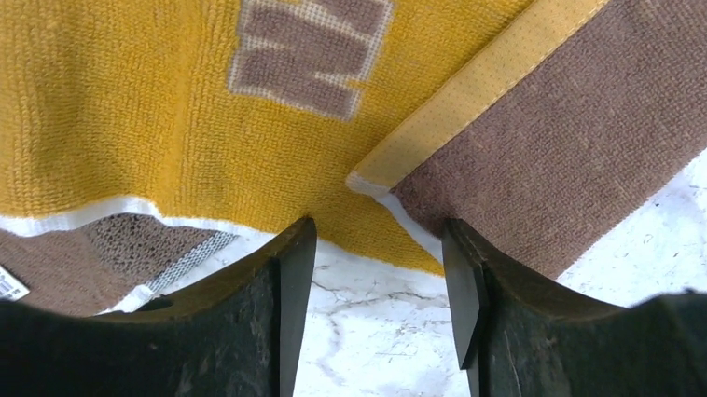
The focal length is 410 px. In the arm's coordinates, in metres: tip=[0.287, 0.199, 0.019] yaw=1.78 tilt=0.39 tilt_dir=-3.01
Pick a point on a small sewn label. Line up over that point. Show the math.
Small sewn label: at (20, 290)
Spot straight below the gripper: (380, 224)
Error right in the image ≈ -0.144 m
Error up in the image ≈ -0.029 m
Image right, in the arm's axes = (cos(yaw), sin(yaw)) = (cos(1.78), sin(1.78)) = (-0.208, 0.978)
Image up, in the arm's axes = (-sin(yaw), cos(yaw)) = (-0.978, -0.208)
Move = error right × image right + error up × image up = -0.144 × (-0.208, 0.978) + (-0.029) × (-0.978, -0.208) = (0.058, -0.135) m
Target = tip + move = (0.287, 0.199) + (0.058, -0.135) = (0.345, 0.064) m
Distance to move = √(0.058² + (-0.135)²) = 0.147 m
Lined up to begin with (within 0.02 m)? 0.147 ≥ 0.02, so no
